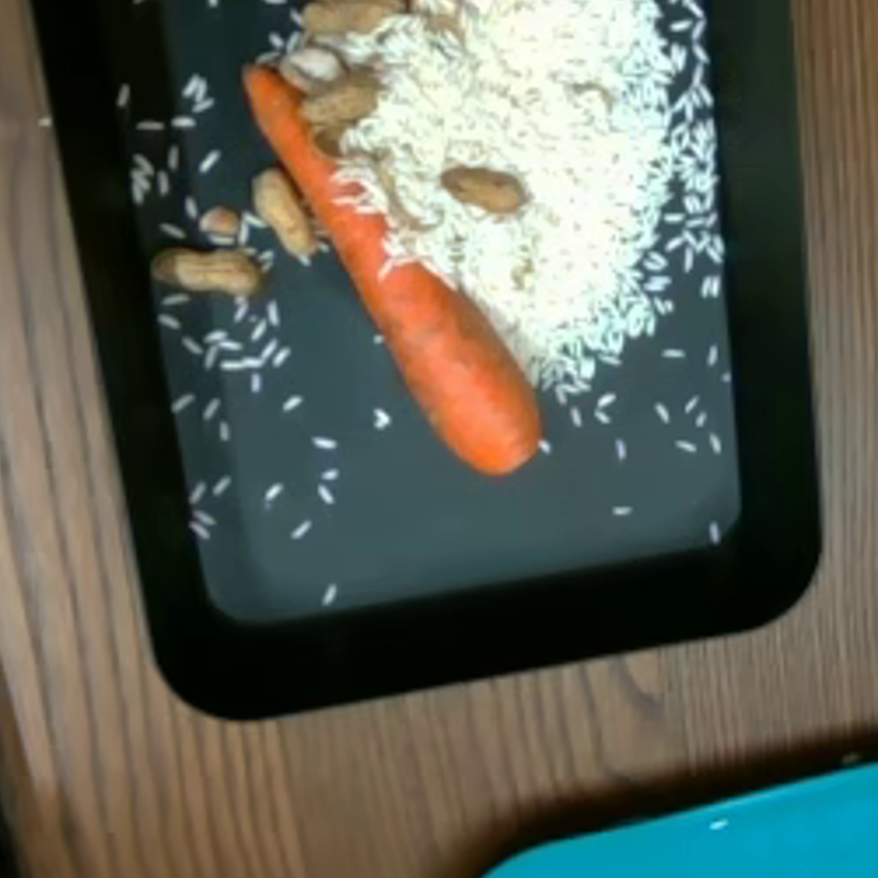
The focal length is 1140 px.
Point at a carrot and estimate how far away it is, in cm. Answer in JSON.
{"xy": [466, 383], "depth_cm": 31.2}
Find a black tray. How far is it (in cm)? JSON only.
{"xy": [459, 575], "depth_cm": 34.6}
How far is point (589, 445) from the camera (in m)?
0.34
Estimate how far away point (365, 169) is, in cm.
29.8
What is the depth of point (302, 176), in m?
0.30
